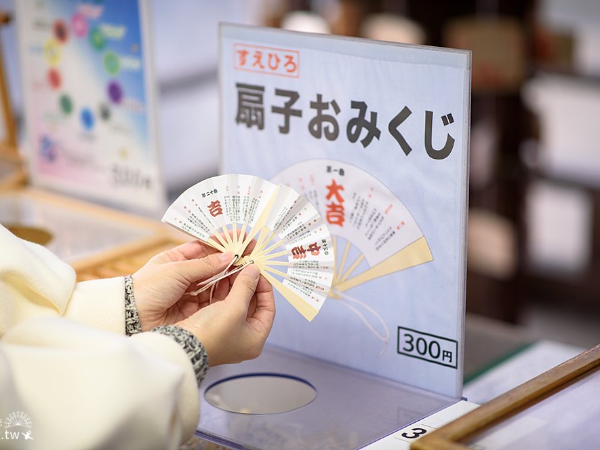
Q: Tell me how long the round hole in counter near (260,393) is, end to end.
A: 0.094 m
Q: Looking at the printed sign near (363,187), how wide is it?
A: 0.198 m
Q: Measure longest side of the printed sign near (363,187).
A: 0.304 m
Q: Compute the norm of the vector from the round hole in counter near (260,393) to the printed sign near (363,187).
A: 0.200 m
